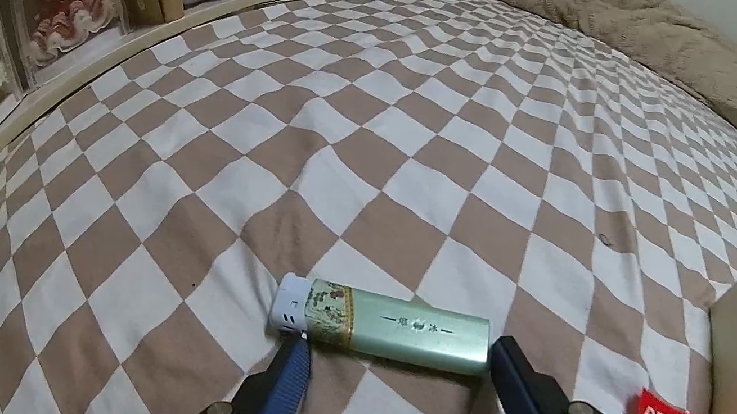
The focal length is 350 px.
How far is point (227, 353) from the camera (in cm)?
10.8
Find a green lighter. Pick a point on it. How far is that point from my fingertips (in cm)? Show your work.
Where the fingertips would meet: at (396, 345), depth ≈ 13.1 cm
Green lighter: at (380, 328), depth ≈ 11.5 cm
Ahead = object depth - fingertip depth = 11.5 - 13.1 = -1.6 cm
Right of the fingertips ≈ -0.5 cm
Down from the fingertips ≈ -1.0 cm
Total distance = √(ahead² + right² + down²) = √((-1.6)² + (-0.5)² + (-1.0)²) = 2.0 cm
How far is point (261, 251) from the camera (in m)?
0.137
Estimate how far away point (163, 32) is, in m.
0.274
